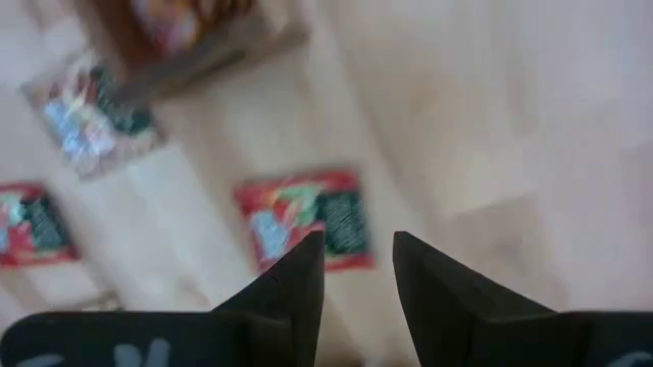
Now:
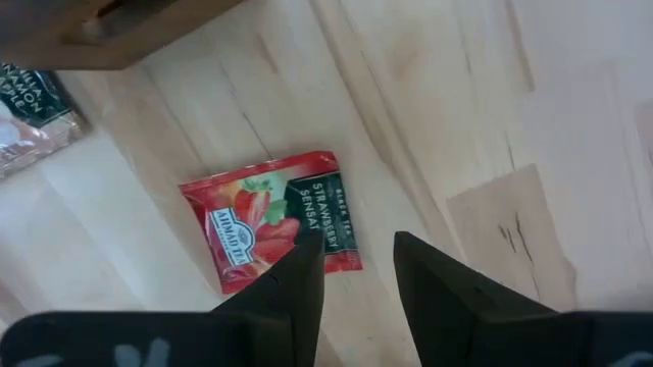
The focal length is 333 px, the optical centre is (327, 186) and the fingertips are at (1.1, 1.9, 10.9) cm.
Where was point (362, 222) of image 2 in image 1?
[376, 230]
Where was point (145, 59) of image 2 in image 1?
[210, 91]
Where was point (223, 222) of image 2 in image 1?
[264, 222]
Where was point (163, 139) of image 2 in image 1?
[222, 152]
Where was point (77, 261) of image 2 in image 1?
[150, 244]
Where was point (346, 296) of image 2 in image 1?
[363, 293]
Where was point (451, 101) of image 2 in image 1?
[455, 135]
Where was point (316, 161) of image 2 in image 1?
[340, 179]
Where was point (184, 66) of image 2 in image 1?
[240, 98]
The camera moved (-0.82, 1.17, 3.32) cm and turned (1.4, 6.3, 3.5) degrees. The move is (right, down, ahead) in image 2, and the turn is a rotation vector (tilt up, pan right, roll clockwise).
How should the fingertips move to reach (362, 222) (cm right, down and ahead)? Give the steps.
In image 1: (376, 230)
Lens distortion: small
Corrected for the turn = (376, 230) rotated by (-1.4, -6.3, -3.5) degrees = (342, 236)
Parallax in x = 342 - 362 = -20 px
Pixels from centre = 342 - 327 = 15 px
Depth = (focal length * move right - pixels from centre * move ahead) / parallax = (333 * (-0.82) - 15 * 3.32) / (-20) = (-273.06 - 49.8) / (-20) = -322.86 / (-20) = 16.1 cm
Right of the camera = (x - centre x) * depth / focal length = (362 - 327) * 16.1 / 333 = 1.7 cm
Down from the camera = (y - centre y) * depth / focal length = (222 - 186) * 16.1 / 333 = 1.7 cm
From the fingertips = (right, down, depth) - fingertips = (1.7, 1.7, 16.1) - (1.1, 1.9, 10.9) = (0.6, -0.2, 5.2) cm
Would the fingertips close on that exact spot? no
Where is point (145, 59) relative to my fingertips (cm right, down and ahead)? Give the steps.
In image 1: (210, 91)
Lens distortion: small
Corrected for the turn = (210, 91) rotated by (-1.4, -6.3, -3.5) degrees = (162, 104)
Parallax in y = 104 - 59 = 45 px
Pixels from centre = 104 - 186 = -82 px
Depth = (focal length * move down - pixels from centre * move ahead) / parallax = (333 * 1.17 - (-82) * 3.32) / 45 = (389.61 - (-272.24)) / 45 = 661.85 / 45 = 14.7 cm
Right of the camera ≈ -8.2 cm
Down from the camera ≈ -5.7 cm
From the fingertips = (right, down, depth) - fingertips = (-8.2, -5.7, 14.7) - (1.1, 1.9, 10.9) = (-9.3, -7.6, 3.8) cm
Would the fingertips close on that exact spot? no
